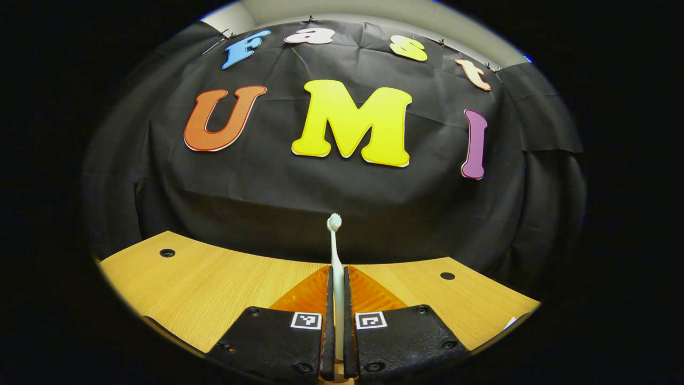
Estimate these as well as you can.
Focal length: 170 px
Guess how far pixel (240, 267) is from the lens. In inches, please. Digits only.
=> 13.3
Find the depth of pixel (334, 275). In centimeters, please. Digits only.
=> 12.8
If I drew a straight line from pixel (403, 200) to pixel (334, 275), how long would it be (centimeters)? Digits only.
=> 39.7
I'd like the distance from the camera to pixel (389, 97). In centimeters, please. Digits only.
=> 44.0
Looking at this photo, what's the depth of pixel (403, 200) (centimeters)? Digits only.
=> 47.3
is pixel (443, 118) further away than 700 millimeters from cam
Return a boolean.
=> False
